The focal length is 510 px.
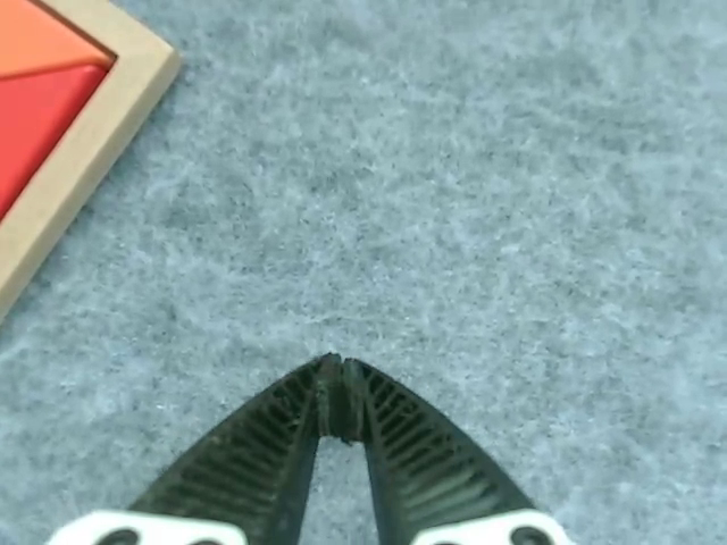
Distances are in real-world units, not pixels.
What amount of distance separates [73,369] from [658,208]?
16.2 cm

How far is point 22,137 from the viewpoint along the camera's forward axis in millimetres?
127

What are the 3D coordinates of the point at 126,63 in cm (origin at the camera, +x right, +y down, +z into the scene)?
(-6.2, -5.2, 12.8)

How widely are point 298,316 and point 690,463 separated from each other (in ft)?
0.372

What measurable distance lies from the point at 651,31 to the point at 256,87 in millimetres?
108

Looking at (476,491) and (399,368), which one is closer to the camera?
(476,491)

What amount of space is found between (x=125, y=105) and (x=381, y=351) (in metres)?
0.090

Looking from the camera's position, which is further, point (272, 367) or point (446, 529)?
point (272, 367)

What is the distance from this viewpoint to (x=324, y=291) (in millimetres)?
137

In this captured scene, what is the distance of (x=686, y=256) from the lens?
0.139 m

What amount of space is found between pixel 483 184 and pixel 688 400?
81 millimetres

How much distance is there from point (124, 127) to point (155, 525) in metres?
0.098

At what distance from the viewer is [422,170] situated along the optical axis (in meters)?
0.138

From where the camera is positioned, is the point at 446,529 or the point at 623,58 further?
the point at 623,58

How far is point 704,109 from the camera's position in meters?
0.140

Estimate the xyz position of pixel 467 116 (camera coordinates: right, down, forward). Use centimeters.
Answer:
(2.4, -4.2, 13.8)

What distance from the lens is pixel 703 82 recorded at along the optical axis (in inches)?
5.50

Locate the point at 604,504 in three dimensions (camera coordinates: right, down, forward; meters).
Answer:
(0.062, 0.063, 0.139)

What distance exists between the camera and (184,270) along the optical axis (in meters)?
0.137

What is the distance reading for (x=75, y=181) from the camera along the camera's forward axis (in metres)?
0.128

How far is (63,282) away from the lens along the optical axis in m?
0.136
